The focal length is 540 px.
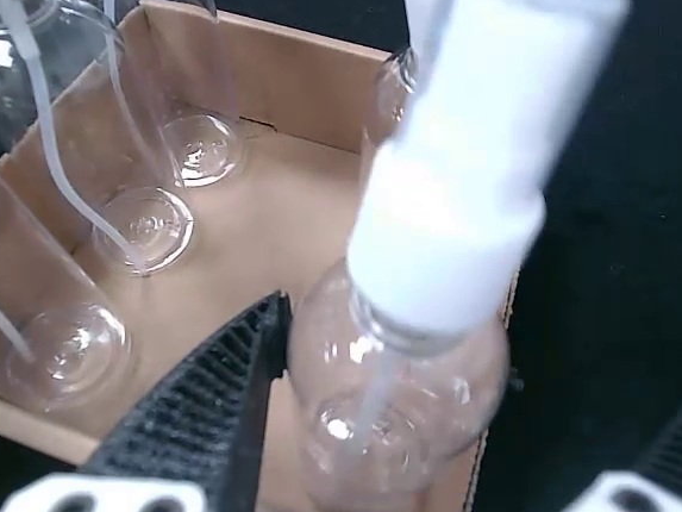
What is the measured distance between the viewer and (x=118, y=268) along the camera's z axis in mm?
211

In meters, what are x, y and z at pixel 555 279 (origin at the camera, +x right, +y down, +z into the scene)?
(0.083, 0.009, 0.209)

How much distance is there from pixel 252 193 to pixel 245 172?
0.039 ft

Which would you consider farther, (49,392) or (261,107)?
(261,107)

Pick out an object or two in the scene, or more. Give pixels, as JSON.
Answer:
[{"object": "clear bottle", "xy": [389, 437]}]

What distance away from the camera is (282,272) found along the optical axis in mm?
210

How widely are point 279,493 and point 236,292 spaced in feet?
0.238

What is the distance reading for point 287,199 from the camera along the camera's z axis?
22.7cm

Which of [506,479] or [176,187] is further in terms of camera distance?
[176,187]

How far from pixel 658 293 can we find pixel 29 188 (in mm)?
229

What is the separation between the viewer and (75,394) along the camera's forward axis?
18.5 cm

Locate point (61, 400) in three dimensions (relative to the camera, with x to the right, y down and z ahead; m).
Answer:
(-0.093, 0.048, 0.184)

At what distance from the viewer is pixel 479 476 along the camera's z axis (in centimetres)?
17.5

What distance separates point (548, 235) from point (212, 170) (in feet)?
0.468

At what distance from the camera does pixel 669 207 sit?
225 mm

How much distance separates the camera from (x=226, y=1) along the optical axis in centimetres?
29.9

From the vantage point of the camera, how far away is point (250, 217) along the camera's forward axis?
0.223 m
